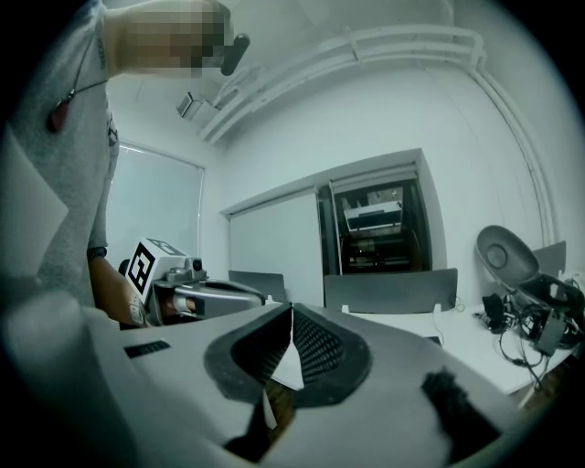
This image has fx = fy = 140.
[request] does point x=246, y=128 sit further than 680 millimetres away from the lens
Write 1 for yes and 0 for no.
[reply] 1
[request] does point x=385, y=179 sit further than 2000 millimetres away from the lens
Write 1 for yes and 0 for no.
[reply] 0
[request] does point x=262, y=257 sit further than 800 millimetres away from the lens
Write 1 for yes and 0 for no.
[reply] 1
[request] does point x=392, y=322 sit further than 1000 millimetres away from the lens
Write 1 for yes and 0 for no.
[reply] 0
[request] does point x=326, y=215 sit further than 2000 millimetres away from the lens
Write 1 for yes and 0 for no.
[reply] 0
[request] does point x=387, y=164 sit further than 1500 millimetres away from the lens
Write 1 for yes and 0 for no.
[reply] 0
